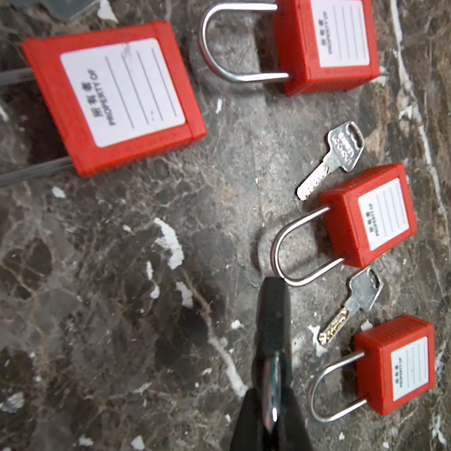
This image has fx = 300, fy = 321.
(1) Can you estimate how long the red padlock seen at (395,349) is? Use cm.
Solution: 8.0 cm end to end.
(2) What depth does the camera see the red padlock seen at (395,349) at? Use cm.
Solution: Looks like 16.7 cm.
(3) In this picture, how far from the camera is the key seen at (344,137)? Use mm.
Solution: The key seen at (344,137) sits about 165 mm away.
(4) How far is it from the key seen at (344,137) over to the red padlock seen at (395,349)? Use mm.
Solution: It comes to 113 mm.
